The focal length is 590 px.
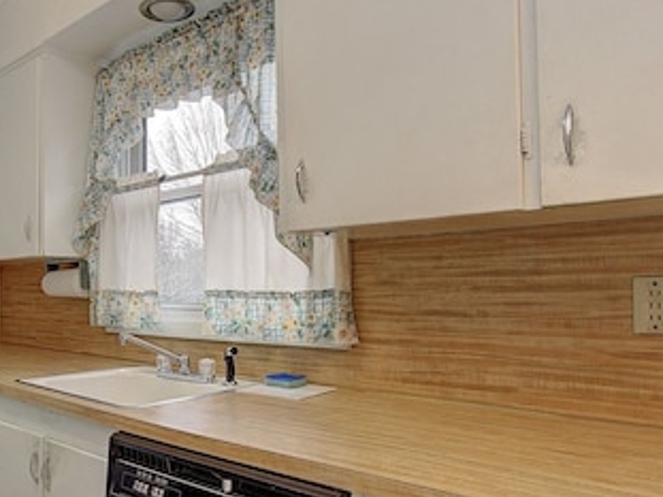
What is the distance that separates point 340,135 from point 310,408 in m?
0.64

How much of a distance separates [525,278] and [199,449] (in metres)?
0.84

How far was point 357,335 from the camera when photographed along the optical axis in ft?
5.56

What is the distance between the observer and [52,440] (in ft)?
4.72

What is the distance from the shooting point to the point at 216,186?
6.53 feet

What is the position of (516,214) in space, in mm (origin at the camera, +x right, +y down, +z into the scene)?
(330, -58, 1219)

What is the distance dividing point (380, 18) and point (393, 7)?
0.10 feet

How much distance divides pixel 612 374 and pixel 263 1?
1330mm

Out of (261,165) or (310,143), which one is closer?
(310,143)

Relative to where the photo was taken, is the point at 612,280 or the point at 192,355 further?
the point at 192,355

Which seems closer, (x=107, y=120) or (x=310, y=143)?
(x=310, y=143)

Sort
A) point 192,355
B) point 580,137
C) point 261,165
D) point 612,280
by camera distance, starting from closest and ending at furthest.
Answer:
point 580,137 → point 612,280 → point 261,165 → point 192,355

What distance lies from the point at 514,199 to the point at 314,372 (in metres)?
0.84

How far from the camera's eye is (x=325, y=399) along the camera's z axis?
1.53 metres

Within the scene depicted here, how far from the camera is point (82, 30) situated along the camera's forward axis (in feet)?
6.85

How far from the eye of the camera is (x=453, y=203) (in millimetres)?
1216

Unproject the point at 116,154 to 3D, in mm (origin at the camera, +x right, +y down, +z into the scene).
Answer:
(-848, -369, 2247)

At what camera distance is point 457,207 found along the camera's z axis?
3.97ft

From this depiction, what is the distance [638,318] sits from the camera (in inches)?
52.9

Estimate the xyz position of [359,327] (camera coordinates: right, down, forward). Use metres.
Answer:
(0.06, 0.22, 1.70)

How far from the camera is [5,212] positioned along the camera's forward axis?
92.0 inches

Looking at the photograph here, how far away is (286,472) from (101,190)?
163cm

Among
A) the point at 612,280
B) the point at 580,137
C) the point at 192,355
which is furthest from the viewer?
the point at 192,355
